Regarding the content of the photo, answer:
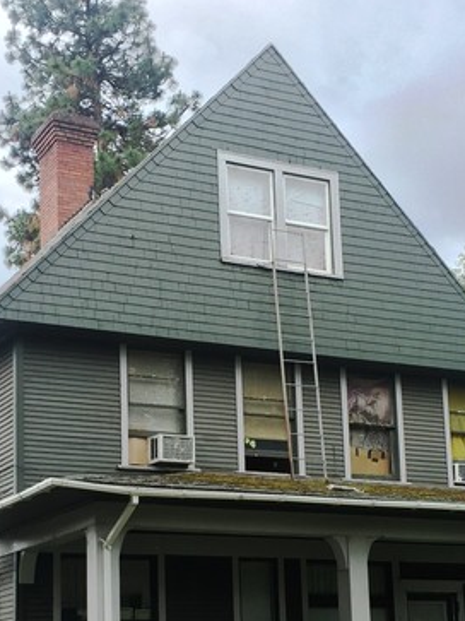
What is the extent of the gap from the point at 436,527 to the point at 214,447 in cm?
341

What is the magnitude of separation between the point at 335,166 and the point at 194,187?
2658mm

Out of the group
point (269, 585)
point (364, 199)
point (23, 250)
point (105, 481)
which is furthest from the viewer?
point (23, 250)

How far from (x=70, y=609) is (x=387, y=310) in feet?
22.9

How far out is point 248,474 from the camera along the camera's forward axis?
50.9 feet

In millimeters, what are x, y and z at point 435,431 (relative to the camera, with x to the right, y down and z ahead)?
(3138, 1884, 18186)

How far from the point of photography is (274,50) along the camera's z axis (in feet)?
63.3

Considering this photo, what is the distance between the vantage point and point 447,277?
19.3 meters

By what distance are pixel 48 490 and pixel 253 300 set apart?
6151mm

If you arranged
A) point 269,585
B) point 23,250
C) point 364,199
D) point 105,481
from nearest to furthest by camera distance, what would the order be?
point 105,481 < point 269,585 < point 364,199 < point 23,250

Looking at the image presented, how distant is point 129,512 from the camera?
1173 centimetres

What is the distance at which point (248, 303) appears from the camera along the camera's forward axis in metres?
17.1

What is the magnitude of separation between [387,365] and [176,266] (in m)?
3.64

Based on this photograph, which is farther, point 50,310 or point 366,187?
point 366,187

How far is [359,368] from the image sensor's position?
1786 cm

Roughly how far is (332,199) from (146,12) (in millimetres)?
24321

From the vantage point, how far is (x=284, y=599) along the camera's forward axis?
1593cm

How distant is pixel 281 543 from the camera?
15680 millimetres

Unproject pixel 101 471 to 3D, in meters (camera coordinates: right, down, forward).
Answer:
(-1.71, 2.09, 15.13)

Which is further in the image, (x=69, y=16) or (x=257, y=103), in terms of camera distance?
(x=69, y=16)

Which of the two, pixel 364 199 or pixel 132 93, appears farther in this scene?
pixel 132 93

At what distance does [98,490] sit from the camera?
458 inches

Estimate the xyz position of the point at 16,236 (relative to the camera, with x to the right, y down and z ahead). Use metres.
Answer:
(-7.06, -2.37, 38.63)
